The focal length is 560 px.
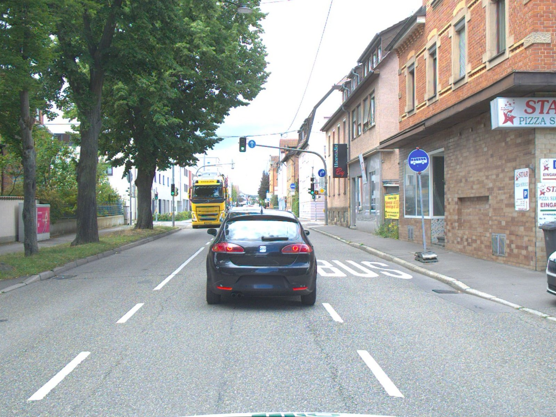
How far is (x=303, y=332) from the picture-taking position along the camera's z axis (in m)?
6.91

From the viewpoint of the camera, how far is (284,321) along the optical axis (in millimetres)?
7637

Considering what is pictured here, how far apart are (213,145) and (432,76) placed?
15321 millimetres

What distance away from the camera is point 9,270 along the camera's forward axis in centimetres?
1249

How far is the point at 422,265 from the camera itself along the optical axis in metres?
14.4

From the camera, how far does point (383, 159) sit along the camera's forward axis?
88.0 ft

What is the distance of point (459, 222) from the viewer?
55.1ft

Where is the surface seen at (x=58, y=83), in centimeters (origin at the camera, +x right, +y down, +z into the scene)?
(-758, -409, 1916)

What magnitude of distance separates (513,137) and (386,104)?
1381cm

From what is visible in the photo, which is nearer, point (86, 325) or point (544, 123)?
point (86, 325)

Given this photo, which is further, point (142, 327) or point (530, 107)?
point (530, 107)

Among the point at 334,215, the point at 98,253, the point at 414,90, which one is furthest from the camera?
the point at 334,215

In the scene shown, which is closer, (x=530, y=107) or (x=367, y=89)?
(x=530, y=107)

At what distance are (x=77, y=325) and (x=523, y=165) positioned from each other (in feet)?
33.5

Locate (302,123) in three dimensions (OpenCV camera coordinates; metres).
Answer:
(2.76, -8.94, 62.27)

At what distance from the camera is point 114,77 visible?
810 inches

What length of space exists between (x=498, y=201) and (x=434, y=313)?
22.5ft

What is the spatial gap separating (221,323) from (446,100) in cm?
1276

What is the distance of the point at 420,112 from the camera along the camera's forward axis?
20.4m

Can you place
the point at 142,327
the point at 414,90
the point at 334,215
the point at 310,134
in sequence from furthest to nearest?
the point at 310,134, the point at 334,215, the point at 414,90, the point at 142,327

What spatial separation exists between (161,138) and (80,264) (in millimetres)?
14283

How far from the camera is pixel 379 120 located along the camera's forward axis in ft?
88.4

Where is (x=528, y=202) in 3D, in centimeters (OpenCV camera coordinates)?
(562, -12, 1270)
